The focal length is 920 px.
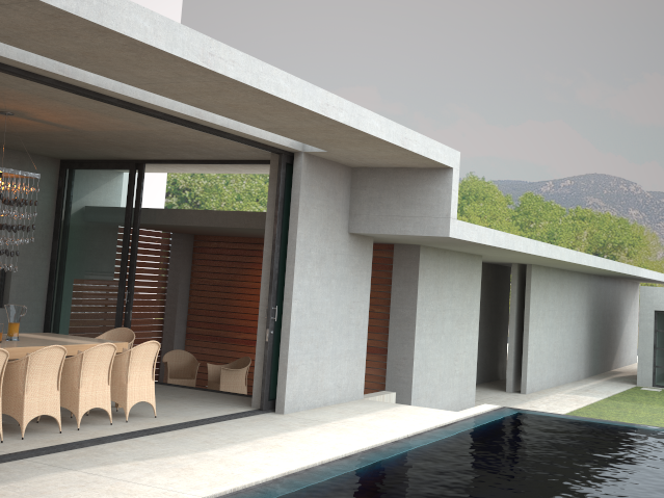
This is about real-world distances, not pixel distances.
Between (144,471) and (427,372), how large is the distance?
8580mm

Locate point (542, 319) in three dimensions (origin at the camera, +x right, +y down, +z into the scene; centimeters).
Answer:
(513, 170, 2256)

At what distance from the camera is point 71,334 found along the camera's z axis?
14159 millimetres

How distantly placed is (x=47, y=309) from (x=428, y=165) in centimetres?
647

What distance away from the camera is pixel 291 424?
35.3ft

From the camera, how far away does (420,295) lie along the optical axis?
15.3 metres

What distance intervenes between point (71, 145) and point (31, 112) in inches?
102

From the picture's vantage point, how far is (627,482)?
8.80 meters

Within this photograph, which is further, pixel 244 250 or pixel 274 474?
pixel 244 250

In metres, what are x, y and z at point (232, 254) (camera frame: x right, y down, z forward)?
(-1.88, 0.09, 17.34)

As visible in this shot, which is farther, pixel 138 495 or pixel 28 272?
pixel 28 272

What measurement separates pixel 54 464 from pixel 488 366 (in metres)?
17.1

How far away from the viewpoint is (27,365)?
28.5ft

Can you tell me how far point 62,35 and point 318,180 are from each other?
232 inches

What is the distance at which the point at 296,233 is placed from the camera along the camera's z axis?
11560 mm

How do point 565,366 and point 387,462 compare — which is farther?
point 565,366

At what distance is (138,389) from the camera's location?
10157 mm

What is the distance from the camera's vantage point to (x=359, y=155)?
1158 cm

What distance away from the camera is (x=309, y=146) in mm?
11556

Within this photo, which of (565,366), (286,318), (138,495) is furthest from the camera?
(565,366)

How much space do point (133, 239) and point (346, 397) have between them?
3943 mm

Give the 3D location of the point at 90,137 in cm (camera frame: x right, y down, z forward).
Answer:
(-308, -142, 1165)

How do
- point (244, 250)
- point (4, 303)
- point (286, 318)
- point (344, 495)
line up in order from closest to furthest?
point (344, 495), point (286, 318), point (4, 303), point (244, 250)
